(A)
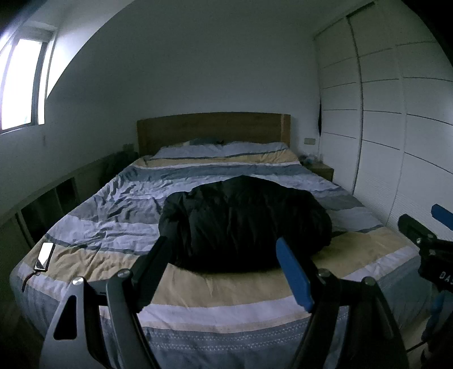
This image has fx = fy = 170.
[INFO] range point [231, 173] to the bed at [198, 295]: 1.04 m.
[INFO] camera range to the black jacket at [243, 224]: 0.45 m.
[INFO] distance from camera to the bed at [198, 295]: 0.38 m.
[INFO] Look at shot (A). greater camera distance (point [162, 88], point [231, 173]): Point [162, 88].
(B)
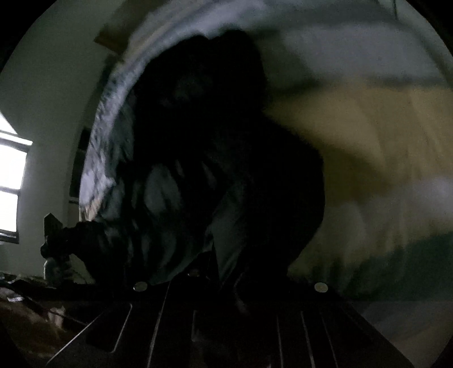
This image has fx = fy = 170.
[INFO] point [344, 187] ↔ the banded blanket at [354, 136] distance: 0.07 m.
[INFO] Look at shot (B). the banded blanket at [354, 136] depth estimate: 0.17 m.
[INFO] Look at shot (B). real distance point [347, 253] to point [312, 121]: 0.17 m.
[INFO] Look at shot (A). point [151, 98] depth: 1.81 m.
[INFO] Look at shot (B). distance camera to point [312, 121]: 0.20 m.
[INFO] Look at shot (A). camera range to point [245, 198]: 0.53 m.
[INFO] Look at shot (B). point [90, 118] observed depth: 1.35 m.
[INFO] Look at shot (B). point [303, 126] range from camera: 0.20 m.
